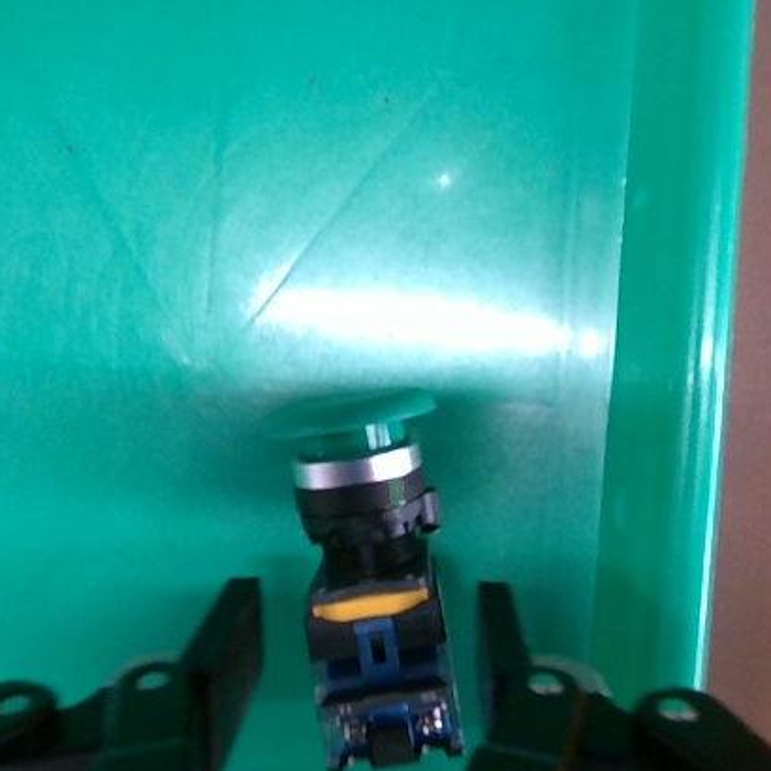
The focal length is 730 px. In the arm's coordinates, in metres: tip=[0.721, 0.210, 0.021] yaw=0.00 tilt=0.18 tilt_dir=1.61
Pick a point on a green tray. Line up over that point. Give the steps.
Green tray: at (172, 172)
Spot straight below the gripper: (372, 623)
Error right in the picture ≈ -0.053 m
Error up in the picture ≈ 0.110 m
Picture right, in the arm's axes = (cos(yaw), sin(yaw)) = (cos(0.00), sin(0.00)) = (1.000, 0.000)
Picture up, in the arm's axes = (-sin(yaw), cos(yaw)) = (0.000, 1.000)
Move = error right · picture right + error up · picture up = -0.053 · (1.000, 0.000) + 0.110 · (0.000, 1.000) = (-0.053, 0.110) m
New position = tip + move = (0.721, 0.210) + (-0.053, 0.110) = (0.668, 0.320) m
Distance to move = √((-0.053)² + 0.110²) = 0.122 m
Lined up before the move (within 0.02 m)? 0.122 ≥ 0.02, so no
